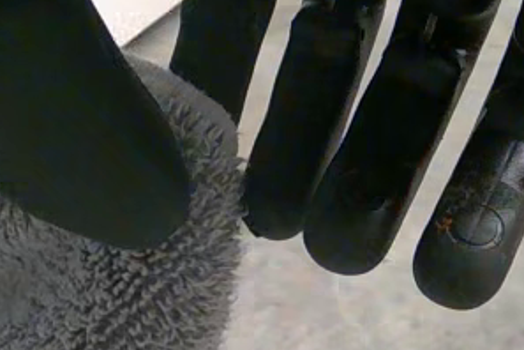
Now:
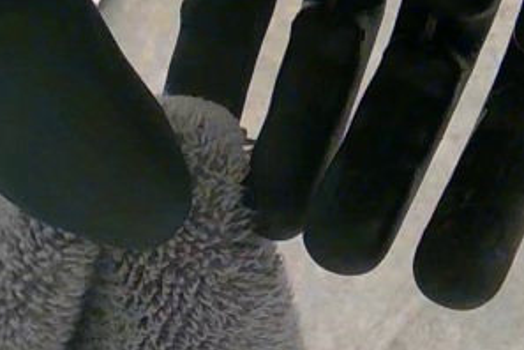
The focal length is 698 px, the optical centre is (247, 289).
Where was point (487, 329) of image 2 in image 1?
out of view
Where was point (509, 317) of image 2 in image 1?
out of view
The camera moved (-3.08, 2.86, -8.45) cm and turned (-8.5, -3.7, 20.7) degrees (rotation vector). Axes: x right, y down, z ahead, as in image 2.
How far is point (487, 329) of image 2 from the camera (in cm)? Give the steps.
In image 1: out of view, so can't triangulate
Depth: about 65.0 cm
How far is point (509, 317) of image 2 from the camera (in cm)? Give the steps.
In image 1: out of view, so can't triangulate
Depth: about 64.0 cm
